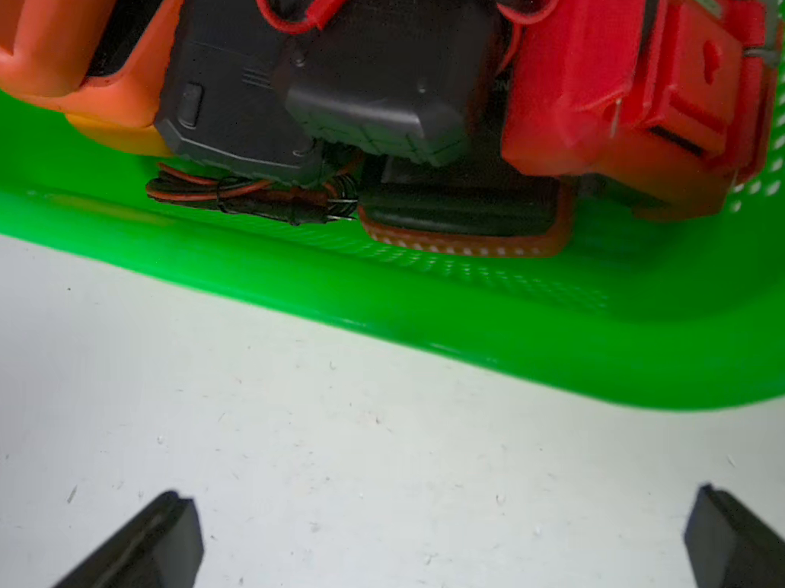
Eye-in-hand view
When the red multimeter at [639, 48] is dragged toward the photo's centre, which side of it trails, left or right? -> right
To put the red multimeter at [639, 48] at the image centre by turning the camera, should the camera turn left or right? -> right
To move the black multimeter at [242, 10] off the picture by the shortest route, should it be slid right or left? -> left
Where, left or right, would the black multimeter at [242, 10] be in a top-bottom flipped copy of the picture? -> left
